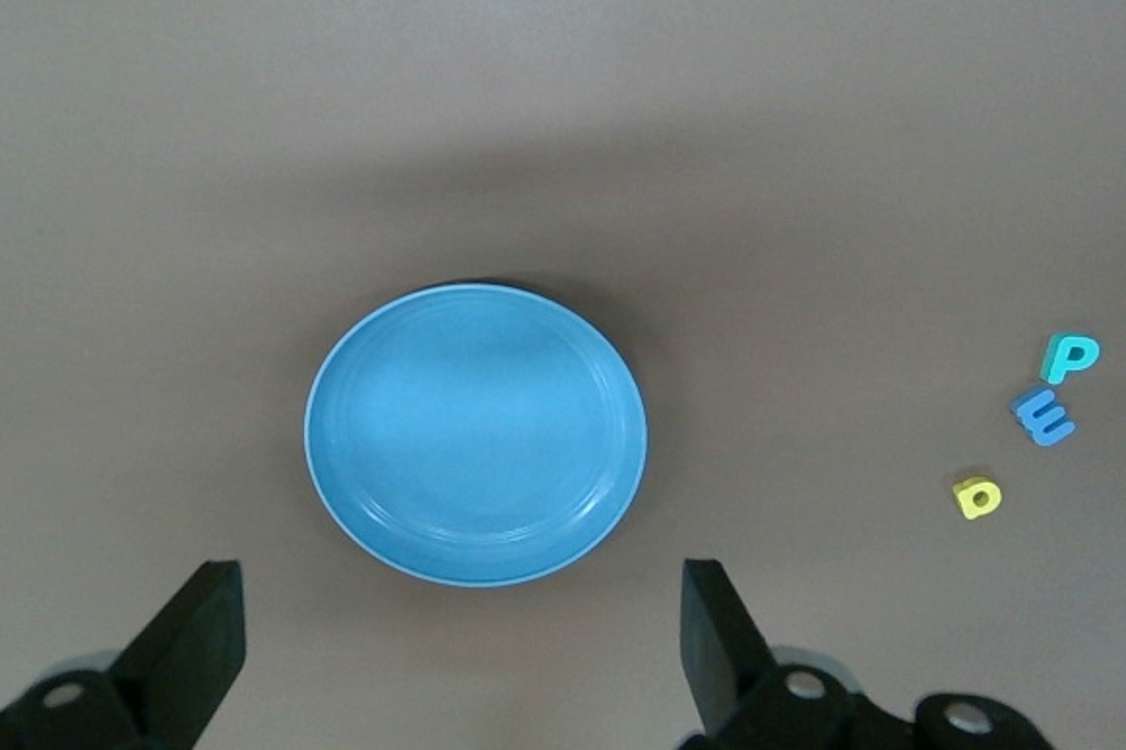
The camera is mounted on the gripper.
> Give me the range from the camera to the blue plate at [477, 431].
453 mm
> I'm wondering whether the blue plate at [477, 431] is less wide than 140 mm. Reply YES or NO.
NO
